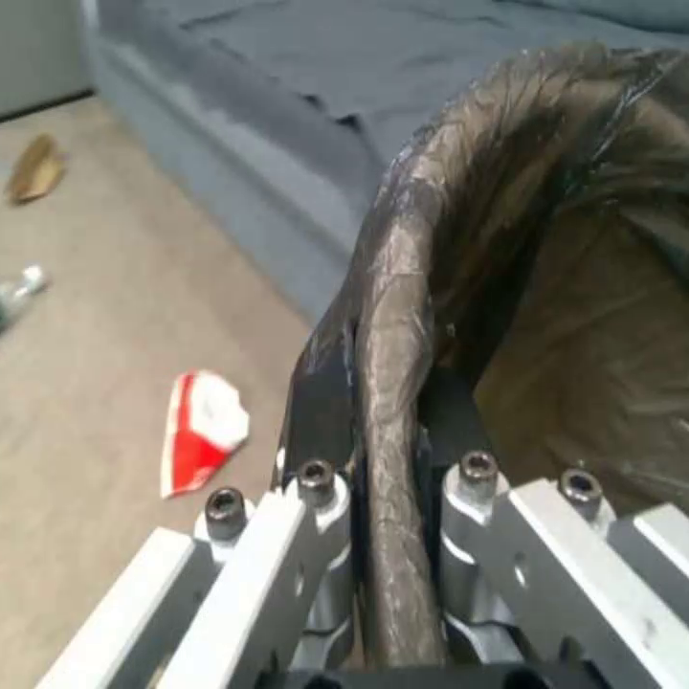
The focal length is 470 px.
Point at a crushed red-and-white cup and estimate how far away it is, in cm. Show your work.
Position in the image: (208, 417)
Edges: (166, 432), (243, 441)
Size in pixels = √((243 − 166)² + (441 − 432)²) = 78 px
True size ≈ 10.7 cm
Depth = focal length × true size ÷ size in pixels = 470 × 10.7 ÷ 78 = 64.5 cm
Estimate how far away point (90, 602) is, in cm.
51.6
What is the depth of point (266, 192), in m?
0.732
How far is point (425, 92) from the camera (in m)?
0.618
